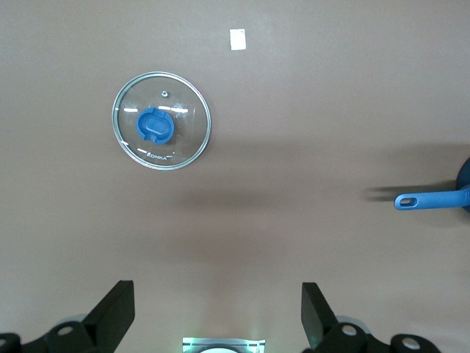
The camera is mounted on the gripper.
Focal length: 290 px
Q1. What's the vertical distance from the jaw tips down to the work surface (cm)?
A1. 38.3 cm

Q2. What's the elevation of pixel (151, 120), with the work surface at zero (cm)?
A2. 4.0 cm

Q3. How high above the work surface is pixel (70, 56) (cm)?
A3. 0.0 cm

